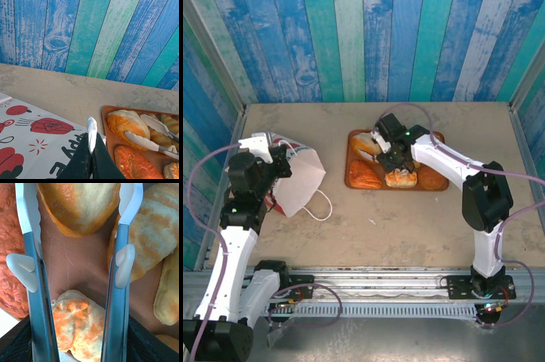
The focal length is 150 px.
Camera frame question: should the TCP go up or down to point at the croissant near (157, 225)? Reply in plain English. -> Camera frame says up.
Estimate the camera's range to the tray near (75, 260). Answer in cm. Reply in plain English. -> It's about 18.2 centimetres away.
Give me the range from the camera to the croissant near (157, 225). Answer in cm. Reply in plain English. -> 13.9 centimetres, roughly.
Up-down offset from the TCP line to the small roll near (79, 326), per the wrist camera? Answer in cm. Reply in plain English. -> Jog 4.5 centimetres down.
